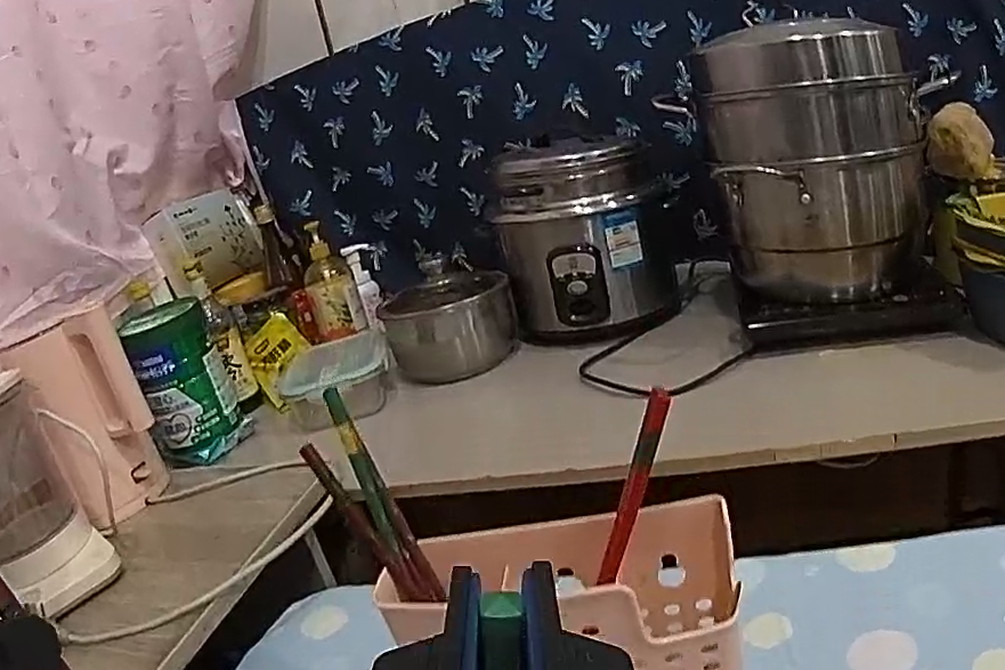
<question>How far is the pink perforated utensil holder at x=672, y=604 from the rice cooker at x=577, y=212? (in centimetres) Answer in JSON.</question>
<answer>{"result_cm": 59.7}</answer>
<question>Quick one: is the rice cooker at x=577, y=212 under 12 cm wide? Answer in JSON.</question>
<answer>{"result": false}</answer>
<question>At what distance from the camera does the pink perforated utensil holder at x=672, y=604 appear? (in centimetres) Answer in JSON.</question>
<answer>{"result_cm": 39.6}</answer>
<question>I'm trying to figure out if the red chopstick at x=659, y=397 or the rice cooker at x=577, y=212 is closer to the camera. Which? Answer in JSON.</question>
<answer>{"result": "red chopstick"}</answer>
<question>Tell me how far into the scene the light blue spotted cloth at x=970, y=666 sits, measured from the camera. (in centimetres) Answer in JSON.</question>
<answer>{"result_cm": 35.6}</answer>
